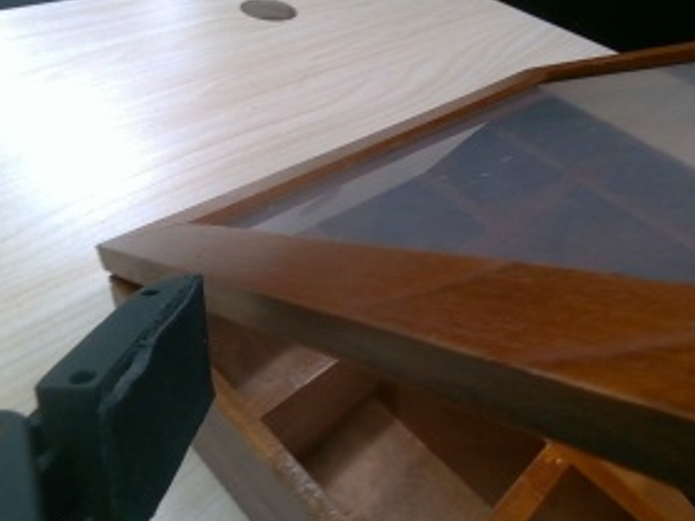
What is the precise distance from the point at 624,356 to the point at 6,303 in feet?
0.760

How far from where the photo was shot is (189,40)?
41.1 cm

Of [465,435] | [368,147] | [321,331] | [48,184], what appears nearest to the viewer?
[321,331]

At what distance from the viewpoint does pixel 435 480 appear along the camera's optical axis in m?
0.182

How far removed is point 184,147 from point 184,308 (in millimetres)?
246

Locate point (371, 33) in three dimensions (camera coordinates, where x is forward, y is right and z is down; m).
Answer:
(0.471, 0.020, -0.197)

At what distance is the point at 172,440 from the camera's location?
0.265 ft

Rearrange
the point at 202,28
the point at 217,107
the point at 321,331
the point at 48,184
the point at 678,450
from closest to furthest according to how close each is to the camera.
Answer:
1. the point at 678,450
2. the point at 321,331
3. the point at 48,184
4. the point at 217,107
5. the point at 202,28

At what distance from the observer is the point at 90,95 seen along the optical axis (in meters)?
0.338

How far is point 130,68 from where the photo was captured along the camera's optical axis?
37.0 cm

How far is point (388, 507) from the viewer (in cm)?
17.5

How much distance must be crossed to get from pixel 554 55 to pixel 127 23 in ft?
1.207

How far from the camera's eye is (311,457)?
0.185m

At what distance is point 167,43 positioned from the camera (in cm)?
40.3

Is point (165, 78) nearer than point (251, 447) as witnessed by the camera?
No

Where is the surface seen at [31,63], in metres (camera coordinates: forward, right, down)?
(0.354, -0.207, -0.129)

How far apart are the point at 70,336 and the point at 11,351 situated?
21mm

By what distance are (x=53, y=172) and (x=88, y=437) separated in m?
0.257

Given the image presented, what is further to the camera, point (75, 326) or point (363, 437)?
point (75, 326)

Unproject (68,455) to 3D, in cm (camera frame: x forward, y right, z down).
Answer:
(6.5, -3.4, 2.4)

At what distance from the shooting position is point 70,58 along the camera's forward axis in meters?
0.367

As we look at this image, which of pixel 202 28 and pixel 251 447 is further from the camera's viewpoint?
pixel 202 28

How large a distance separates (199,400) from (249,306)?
0.029m
